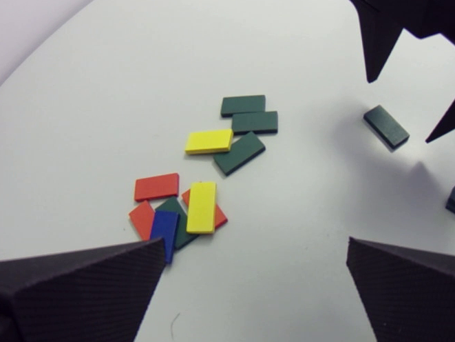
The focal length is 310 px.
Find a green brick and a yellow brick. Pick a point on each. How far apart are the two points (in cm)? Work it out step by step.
Green brick: pixel (248, 147), depth ≈ 27.0 cm
Yellow brick: pixel (208, 142), depth ≈ 27.4 cm
Offset in the image plane ≈ 3.6 cm
Depth offset = 27.4 - 27.0 = 0.4 cm
Total distance = sqrt(offset in the image plane^2 + depth offset^2) = sqrt(3.6^2 + 0.4^2) = 3.6 cm
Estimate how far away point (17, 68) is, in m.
0.456
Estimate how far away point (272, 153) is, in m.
0.270
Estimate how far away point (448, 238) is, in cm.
20.7
